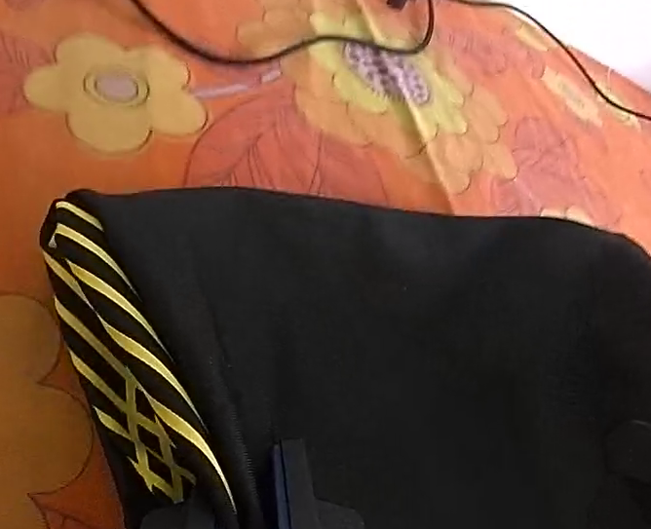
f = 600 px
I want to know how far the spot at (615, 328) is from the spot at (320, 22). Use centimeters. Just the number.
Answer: 23.0
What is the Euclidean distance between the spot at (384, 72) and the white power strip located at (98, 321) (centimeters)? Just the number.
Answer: not visible
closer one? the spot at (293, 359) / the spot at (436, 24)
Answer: spot at (293, 359)
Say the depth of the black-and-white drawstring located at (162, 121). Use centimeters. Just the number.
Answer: not found
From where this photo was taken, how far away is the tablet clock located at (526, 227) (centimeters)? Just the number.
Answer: no tablet clock in view
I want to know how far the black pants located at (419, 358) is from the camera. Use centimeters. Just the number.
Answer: 17.4
